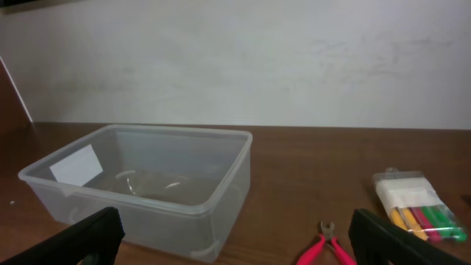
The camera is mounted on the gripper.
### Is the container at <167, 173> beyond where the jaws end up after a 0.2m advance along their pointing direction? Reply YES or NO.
YES

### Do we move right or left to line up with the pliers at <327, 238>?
I'd say right.

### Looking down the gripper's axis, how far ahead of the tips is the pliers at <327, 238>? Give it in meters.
0.144m more.

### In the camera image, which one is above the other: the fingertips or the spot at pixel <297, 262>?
The fingertips appear above the spot at pixel <297, 262> in the camera image.

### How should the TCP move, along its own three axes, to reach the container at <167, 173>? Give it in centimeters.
The gripper should go 13.5cm to the left, 20.5cm down and 33.0cm forward.

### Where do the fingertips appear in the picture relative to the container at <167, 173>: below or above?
The fingertips appear below the container at <167, 173> in the picture.

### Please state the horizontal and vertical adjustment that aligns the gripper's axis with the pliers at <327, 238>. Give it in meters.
Aligning the claw with the pliers at <327, 238> in the gripper's frame takes 0.117m to the right and 0.173m down.

